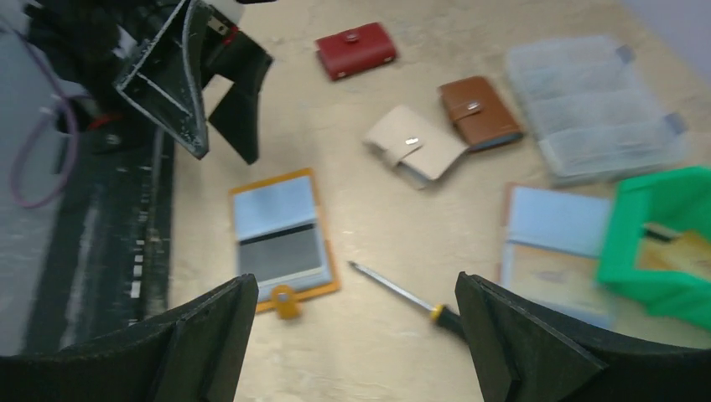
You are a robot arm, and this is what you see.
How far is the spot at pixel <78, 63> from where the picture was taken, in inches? 16.8 in
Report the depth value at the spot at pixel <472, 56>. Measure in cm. 53.3 cm
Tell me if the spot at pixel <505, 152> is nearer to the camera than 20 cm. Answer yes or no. no
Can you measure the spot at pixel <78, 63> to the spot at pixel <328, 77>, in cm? 30.8 cm
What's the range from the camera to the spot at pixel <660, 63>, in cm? 49.1 cm
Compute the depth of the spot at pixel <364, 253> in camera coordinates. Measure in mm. 390 mm
